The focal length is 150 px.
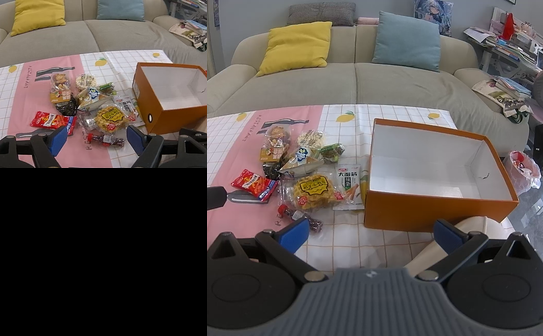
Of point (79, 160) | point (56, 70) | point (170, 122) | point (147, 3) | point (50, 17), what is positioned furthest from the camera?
point (147, 3)

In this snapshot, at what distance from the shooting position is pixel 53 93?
0.455 meters

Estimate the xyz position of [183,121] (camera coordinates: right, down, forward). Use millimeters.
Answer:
(227, 103, 360)

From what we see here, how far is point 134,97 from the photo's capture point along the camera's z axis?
0.506 metres

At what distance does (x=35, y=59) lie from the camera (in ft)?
2.276

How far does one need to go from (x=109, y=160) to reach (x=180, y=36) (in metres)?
1.155

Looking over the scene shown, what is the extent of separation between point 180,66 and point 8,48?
3.138 ft

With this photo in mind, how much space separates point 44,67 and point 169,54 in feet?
2.591

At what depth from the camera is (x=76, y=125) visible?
1.319 feet

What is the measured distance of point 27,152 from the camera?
0.082m

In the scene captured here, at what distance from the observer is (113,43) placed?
0.846 m

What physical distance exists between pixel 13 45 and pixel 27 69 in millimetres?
354

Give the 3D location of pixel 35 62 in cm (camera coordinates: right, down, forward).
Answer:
(-33.3, -11.1, 65.6)

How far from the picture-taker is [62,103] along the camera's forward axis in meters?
0.447

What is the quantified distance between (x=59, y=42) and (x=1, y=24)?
0.785 metres

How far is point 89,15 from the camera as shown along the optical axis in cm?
124.6

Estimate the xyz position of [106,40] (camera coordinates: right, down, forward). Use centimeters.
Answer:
(2.1, -27.0, 87.2)

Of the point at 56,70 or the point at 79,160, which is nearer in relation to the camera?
the point at 79,160

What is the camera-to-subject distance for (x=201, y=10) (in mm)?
1010

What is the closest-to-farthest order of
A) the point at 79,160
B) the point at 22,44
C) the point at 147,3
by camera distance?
the point at 79,160, the point at 22,44, the point at 147,3

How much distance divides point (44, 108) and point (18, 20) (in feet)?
2.974

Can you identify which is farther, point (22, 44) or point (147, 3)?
point (147, 3)

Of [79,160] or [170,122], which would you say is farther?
[170,122]
